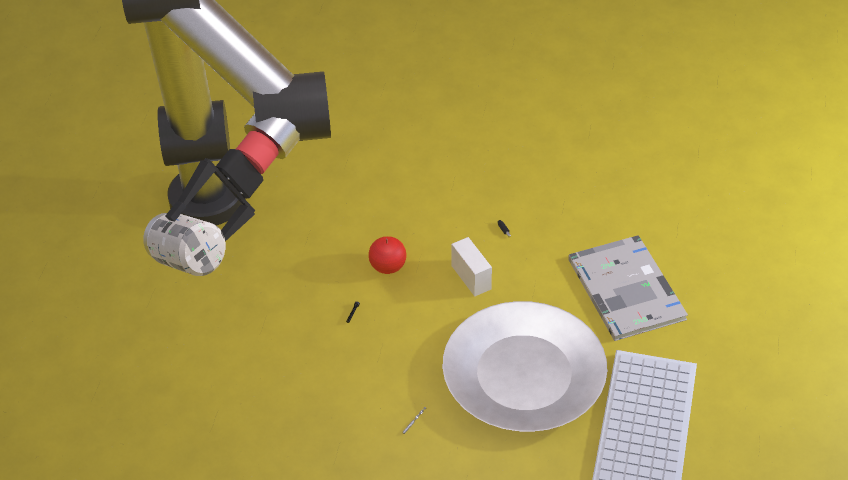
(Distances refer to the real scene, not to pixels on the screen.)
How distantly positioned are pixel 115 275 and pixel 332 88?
596mm

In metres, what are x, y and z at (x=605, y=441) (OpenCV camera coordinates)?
(0.278, 0.309, 2.180)

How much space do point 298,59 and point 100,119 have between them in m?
0.407

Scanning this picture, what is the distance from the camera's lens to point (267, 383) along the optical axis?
228.6 cm

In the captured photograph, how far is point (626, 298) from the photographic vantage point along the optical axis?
2376 mm

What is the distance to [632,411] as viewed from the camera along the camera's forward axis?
2.214 meters

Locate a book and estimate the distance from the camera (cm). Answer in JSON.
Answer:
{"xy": [627, 288], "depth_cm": 239.1}

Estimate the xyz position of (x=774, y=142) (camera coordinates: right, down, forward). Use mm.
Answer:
(652, -181, 2645)

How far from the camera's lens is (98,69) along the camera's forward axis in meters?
2.825

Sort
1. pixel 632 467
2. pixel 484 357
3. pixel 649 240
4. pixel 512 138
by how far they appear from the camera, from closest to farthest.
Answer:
pixel 632 467 → pixel 484 357 → pixel 649 240 → pixel 512 138

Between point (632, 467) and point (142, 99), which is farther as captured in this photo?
point (142, 99)

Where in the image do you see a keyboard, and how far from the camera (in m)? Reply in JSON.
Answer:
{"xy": [645, 419], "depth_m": 2.207}

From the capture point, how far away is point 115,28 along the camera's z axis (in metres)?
2.912

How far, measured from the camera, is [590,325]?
2.355 metres

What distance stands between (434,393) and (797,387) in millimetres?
577

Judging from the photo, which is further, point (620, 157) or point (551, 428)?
point (620, 157)

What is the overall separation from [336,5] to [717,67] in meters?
0.788

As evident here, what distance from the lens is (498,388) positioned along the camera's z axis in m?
2.265

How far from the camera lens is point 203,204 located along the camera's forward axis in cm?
251.4
